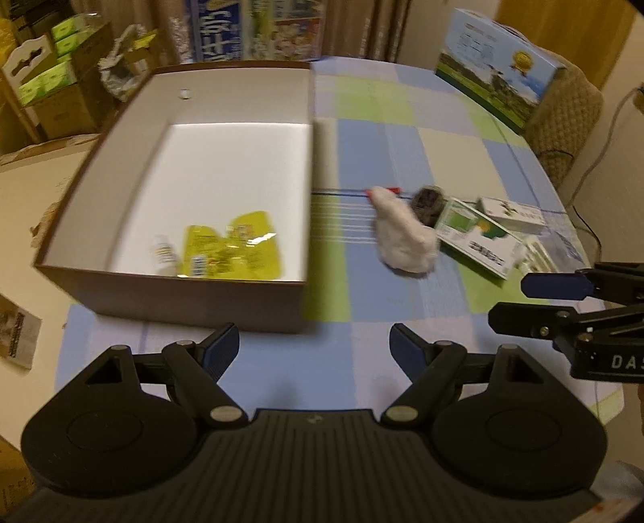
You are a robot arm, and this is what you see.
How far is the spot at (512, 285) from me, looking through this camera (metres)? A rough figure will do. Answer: 0.34 metres
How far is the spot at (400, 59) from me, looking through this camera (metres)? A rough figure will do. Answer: 1.27 metres
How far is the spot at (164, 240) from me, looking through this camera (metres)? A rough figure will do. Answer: 0.30 metres
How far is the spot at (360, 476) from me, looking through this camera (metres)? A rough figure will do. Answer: 0.04 metres
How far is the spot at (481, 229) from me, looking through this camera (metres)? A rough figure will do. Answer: 0.32 metres
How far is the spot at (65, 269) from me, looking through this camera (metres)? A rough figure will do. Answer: 0.18 metres
